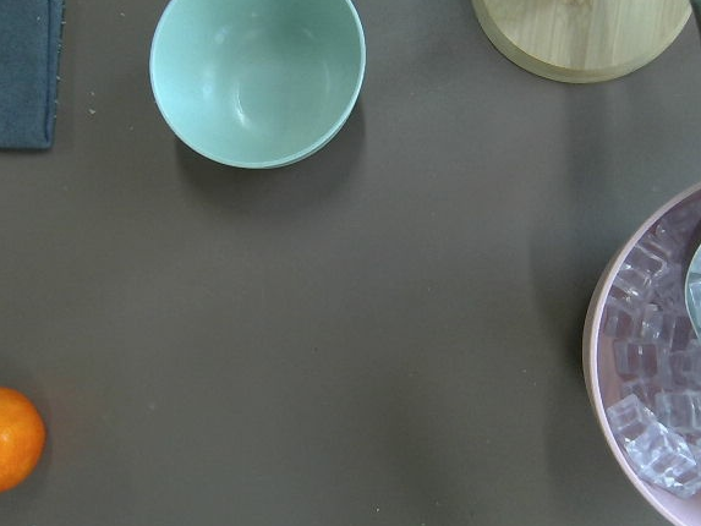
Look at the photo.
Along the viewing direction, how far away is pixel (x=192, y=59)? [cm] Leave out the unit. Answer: 37.5
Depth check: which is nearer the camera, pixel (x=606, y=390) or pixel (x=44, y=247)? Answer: pixel (x=606, y=390)
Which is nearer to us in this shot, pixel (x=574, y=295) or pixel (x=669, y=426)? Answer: pixel (x=669, y=426)
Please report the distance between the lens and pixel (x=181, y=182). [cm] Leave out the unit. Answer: 40.6
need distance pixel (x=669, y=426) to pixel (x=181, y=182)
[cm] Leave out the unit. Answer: 34.6
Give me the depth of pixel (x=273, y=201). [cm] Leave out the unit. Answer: 39.8
